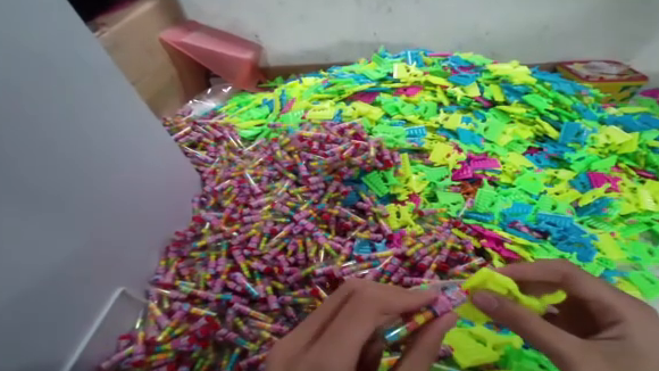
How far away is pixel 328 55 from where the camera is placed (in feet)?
3.512

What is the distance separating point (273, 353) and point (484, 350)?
0.188 m

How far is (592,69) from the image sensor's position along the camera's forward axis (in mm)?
920

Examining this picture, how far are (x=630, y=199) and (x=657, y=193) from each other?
57mm

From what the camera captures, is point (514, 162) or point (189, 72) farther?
point (189, 72)

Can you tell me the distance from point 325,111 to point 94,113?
13.85 inches

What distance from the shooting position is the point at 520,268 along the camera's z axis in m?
0.200

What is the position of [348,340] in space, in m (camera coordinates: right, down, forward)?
(0.010, 0.091, 0.159)

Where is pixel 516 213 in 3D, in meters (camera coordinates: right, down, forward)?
(0.323, 0.064, 0.577)

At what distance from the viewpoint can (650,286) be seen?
47.3 centimetres

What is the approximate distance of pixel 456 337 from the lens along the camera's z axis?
28.6 cm

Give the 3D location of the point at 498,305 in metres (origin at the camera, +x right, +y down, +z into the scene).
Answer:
(0.096, 0.089, 0.191)

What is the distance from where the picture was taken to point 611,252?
489 millimetres

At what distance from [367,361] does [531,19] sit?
1123 mm

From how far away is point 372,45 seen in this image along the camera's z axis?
40.61 inches

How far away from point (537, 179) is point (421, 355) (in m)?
0.570

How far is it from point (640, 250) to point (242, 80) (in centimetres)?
99.7

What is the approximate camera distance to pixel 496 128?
2.197 ft

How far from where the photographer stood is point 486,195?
0.563 meters
